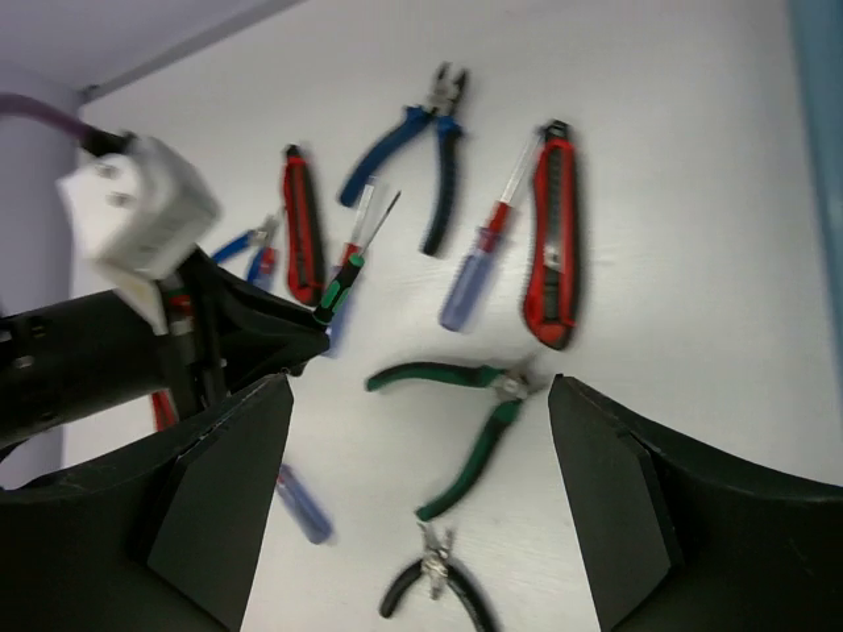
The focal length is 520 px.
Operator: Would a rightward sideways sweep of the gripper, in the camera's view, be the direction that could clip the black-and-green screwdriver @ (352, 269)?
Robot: No.
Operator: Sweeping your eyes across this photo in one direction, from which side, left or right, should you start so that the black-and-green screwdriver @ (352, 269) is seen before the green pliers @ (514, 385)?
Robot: Left.
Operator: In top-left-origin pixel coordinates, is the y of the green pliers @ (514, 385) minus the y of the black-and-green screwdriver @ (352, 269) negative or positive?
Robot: Positive.
